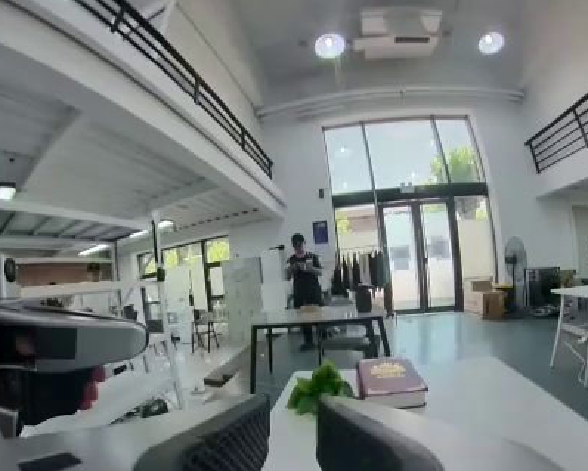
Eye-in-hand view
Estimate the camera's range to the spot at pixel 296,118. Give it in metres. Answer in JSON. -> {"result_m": 5.105}
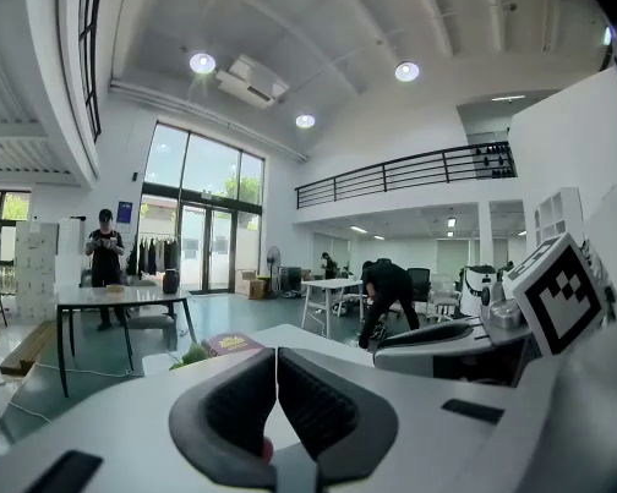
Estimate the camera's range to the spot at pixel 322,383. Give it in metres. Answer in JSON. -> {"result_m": 0.067}
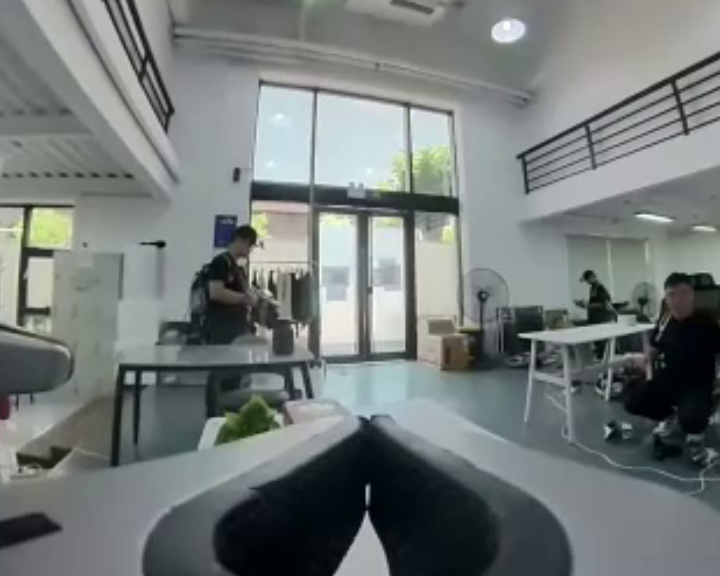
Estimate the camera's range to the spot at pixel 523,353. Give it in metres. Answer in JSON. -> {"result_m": 4.966}
